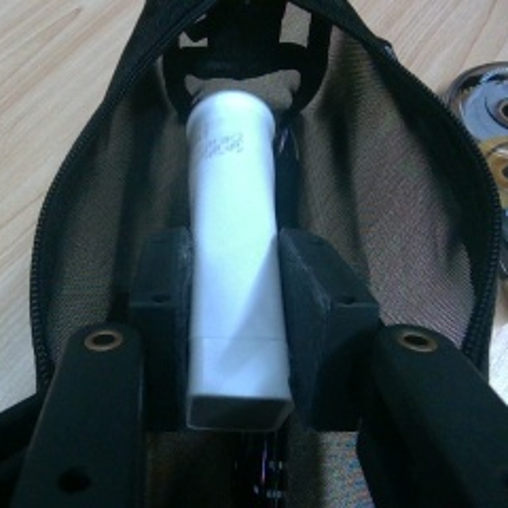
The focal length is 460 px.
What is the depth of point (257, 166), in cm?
12.1
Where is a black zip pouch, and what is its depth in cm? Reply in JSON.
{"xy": [307, 70], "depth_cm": 16.8}
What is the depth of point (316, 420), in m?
0.08
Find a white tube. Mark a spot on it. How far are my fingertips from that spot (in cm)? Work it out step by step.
Where the fingertips would meet: at (229, 285), depth ≈ 11.4 cm
White tube: at (238, 371), depth ≈ 8.9 cm
Forward = object depth - fingertip depth = 8.9 - 11.4 = -2.5 cm
Right of the fingertips ≈ 0.0 cm
Down from the fingertips ≈ 1.5 cm
Total distance = √(forward² + right² + down²) = √((-2.5)² + 0.0² + 1.5²) = 2.9 cm
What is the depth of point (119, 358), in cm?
7.0
